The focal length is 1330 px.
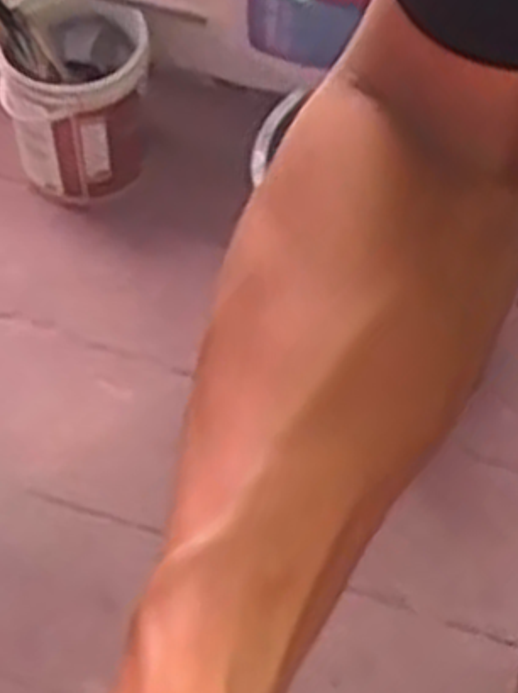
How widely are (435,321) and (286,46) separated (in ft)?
1.93

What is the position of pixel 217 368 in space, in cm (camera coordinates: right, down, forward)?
(-1.2, 0.6, 37.8)

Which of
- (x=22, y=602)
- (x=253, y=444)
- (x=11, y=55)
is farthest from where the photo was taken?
(x=11, y=55)

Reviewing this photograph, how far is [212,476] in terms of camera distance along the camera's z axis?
359 mm

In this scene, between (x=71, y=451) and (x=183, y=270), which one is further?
(x=183, y=270)

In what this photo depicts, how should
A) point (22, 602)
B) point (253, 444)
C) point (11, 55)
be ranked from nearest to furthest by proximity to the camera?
point (253, 444)
point (22, 602)
point (11, 55)

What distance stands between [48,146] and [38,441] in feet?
1.23

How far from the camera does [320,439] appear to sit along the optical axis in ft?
1.19

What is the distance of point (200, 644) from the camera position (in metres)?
0.33

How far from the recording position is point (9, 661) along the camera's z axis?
4.508ft

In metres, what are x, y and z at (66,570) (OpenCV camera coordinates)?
(-0.211, 0.245, 1.449)

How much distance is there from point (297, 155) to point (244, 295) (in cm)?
4.8

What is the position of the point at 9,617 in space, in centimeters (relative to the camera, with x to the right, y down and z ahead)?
(-26.7, 28.9, 140.9)

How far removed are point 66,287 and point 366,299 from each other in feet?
4.32

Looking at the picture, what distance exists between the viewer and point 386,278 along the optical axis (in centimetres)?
38.1

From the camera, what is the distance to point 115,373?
63.82 inches

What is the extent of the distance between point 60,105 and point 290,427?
129.6 cm

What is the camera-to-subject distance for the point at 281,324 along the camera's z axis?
14.74 inches

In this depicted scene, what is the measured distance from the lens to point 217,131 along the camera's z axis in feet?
5.98

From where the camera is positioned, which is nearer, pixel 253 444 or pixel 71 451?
pixel 253 444

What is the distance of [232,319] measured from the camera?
0.38 m

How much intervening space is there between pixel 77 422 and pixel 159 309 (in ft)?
0.69
